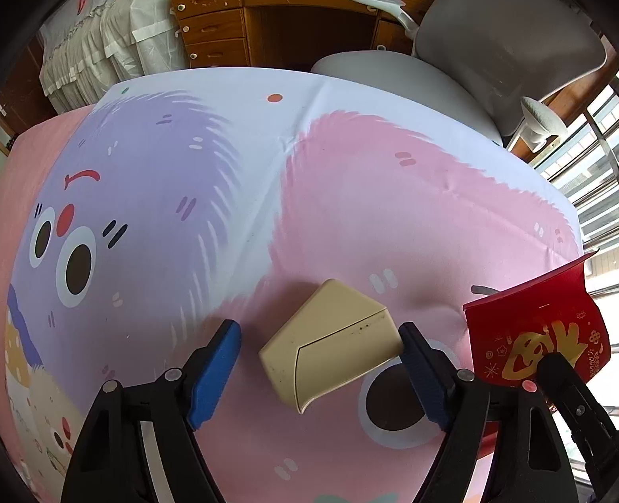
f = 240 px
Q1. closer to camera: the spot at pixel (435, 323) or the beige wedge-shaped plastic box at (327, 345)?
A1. The closer one is the beige wedge-shaped plastic box at (327, 345).

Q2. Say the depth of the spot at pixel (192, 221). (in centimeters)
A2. I'd estimate 13.5 centimeters.

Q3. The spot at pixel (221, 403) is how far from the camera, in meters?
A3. It's 0.104 meters away.

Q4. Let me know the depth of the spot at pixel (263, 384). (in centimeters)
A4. Approximately 10.9 centimeters.

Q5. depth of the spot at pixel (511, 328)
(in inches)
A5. That's 3.4 inches.

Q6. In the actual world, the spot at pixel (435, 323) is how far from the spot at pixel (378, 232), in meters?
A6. ~0.062 meters

